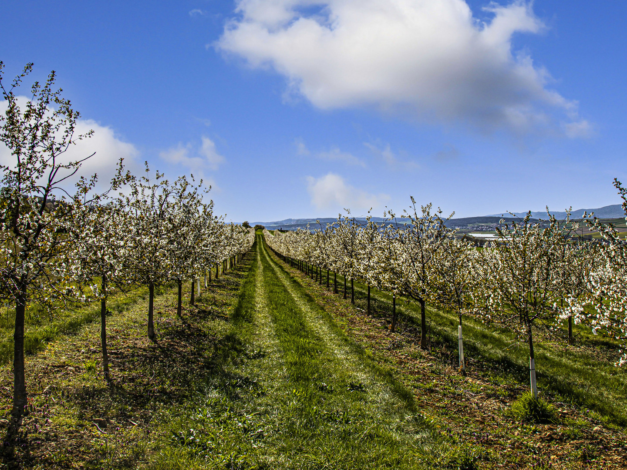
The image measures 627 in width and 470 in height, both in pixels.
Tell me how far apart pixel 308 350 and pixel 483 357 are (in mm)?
7428

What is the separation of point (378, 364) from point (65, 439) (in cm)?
964

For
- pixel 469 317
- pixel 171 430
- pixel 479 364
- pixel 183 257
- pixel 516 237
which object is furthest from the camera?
pixel 469 317

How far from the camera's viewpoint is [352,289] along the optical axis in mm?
26831

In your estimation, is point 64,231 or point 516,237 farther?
point 516,237

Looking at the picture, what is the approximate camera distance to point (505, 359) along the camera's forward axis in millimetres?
13795

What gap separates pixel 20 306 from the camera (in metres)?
7.48

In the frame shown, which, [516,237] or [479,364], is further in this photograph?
[479,364]

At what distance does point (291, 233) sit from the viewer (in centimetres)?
7765

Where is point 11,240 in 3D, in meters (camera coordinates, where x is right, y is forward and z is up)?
(-6.30, 7.21, -0.11)

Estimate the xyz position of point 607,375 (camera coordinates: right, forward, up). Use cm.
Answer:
(1106, 1239, -531)

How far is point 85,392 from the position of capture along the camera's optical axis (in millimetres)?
9376

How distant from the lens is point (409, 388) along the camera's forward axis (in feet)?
36.0

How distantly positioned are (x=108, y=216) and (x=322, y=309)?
14.7 metres

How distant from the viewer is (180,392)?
9.99 meters

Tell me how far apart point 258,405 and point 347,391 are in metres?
2.78

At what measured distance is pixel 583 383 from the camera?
1163cm

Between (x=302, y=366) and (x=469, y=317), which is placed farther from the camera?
(x=469, y=317)

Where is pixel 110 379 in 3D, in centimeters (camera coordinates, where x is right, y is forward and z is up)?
(-608, 1032, -437)

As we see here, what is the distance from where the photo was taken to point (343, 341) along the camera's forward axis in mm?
15705

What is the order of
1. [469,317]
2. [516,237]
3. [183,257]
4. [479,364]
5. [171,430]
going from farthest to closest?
[469,317], [183,257], [479,364], [516,237], [171,430]

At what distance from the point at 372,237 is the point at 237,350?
504 inches

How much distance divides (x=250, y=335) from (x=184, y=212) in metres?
7.20
